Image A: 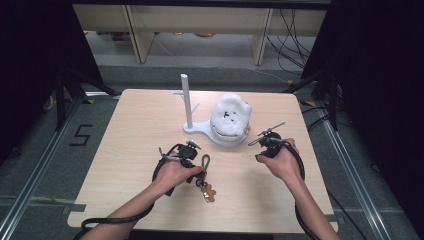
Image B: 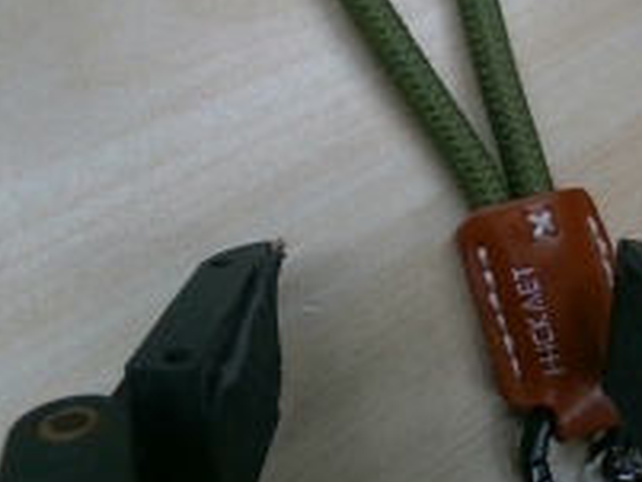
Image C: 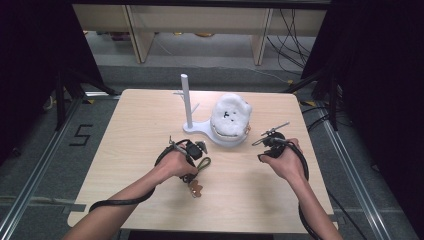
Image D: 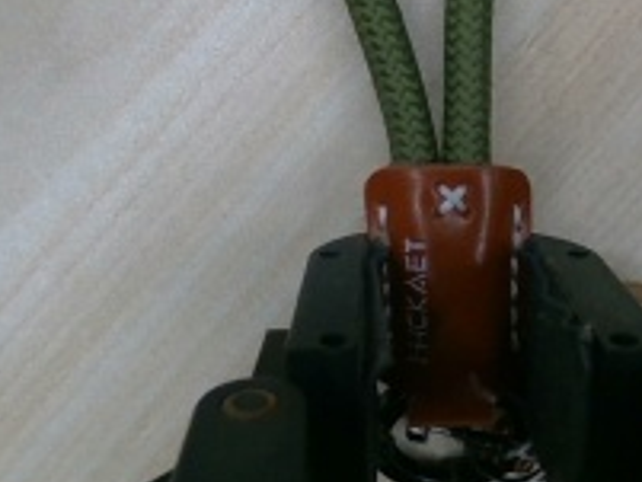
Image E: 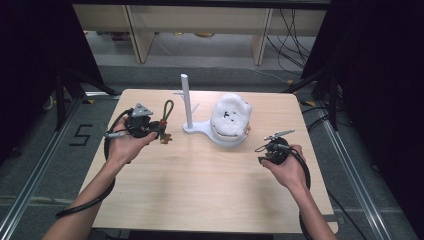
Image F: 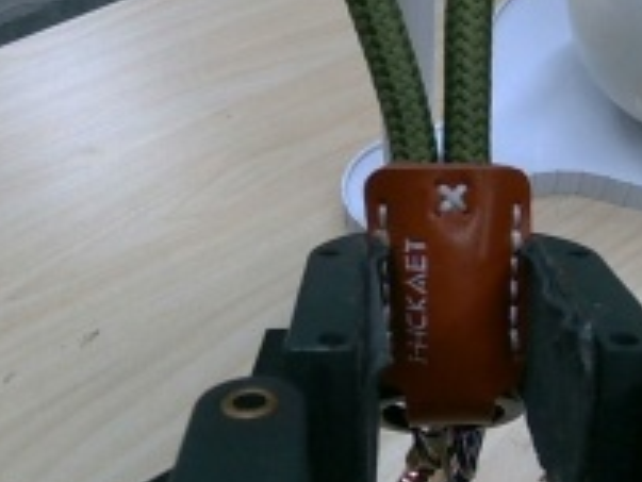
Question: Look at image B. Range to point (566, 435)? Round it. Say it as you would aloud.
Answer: eleven centimetres

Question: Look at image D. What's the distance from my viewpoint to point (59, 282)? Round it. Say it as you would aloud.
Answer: twelve centimetres

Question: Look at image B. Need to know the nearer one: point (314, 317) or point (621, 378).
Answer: point (621, 378)

